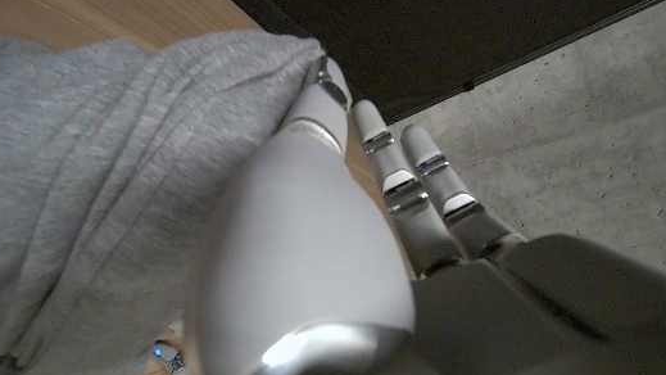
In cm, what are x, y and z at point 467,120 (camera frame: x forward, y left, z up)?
(95.0, -41.4, 18.8)

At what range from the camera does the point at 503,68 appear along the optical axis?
0.792 m

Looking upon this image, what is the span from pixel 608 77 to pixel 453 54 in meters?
0.440

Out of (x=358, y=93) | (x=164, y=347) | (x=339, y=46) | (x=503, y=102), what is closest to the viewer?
(x=164, y=347)

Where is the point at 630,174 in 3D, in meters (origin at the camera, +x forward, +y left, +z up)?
(0.747, -0.702, 0.024)

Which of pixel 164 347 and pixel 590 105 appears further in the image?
pixel 590 105

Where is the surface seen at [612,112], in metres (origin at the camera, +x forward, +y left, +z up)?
(0.796, -0.694, 0.167)

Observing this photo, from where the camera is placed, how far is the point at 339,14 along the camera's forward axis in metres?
0.546

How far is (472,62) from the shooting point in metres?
0.745

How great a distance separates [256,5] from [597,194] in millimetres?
878

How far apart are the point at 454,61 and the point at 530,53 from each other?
188 millimetres

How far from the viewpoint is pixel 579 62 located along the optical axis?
85.0 centimetres

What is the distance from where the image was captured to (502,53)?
734mm

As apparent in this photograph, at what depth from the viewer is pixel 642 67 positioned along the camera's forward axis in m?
0.790

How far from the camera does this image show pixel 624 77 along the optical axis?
801mm

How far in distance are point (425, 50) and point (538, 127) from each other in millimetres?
433

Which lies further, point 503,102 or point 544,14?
point 503,102

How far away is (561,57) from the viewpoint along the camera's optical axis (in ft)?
2.854

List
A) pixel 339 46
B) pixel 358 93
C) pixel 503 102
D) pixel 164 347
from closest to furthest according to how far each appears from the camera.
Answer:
pixel 164 347
pixel 339 46
pixel 358 93
pixel 503 102

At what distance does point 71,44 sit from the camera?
263 millimetres

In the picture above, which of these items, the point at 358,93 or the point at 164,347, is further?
the point at 358,93

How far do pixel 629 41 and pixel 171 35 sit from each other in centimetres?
105.0

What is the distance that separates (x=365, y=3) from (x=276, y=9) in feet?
0.508
